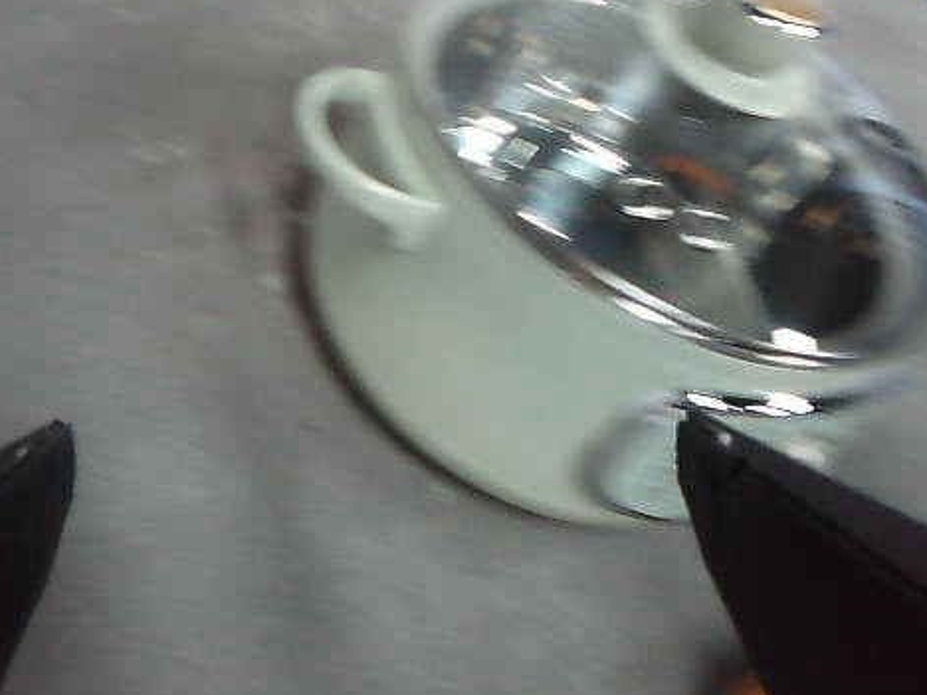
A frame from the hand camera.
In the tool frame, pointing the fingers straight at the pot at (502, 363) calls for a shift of 4.3cm to the right and 6.8cm down.
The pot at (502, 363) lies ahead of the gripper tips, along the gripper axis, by 16.1cm.
